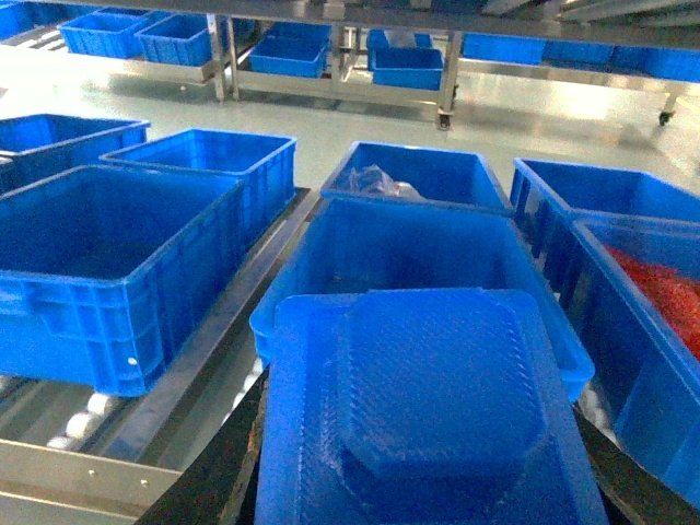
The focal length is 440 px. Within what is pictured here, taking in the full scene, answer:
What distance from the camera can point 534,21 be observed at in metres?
0.924

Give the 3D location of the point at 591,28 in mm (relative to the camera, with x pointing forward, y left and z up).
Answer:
(919, -484, 511)

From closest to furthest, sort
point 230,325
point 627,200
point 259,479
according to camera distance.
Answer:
point 259,479
point 230,325
point 627,200

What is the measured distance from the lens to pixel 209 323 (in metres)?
0.650

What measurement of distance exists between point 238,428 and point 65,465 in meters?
0.493

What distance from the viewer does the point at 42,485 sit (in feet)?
1.475

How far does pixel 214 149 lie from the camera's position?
1250 mm

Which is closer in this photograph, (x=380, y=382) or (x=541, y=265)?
(x=380, y=382)

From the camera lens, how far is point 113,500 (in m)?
0.457

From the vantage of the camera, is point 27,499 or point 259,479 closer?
point 259,479

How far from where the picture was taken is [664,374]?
46.5 cm

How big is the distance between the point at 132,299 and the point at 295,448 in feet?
1.581

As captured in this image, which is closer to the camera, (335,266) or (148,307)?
(148,307)

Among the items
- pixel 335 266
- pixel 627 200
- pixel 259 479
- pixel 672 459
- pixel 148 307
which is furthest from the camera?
pixel 627 200

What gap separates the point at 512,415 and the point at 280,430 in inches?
1.30

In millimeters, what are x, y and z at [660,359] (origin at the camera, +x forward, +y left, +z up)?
(476, -325, -96)

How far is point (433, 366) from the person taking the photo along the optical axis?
6.4 centimetres

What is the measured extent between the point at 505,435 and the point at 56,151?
3.818 feet

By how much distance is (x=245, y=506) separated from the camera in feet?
0.197

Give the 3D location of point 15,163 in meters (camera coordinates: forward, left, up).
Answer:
(0.878, 0.691, 0.217)

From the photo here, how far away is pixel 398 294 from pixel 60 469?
0.517 metres

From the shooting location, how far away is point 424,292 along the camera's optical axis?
74 mm

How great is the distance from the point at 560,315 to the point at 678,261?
1.448 feet
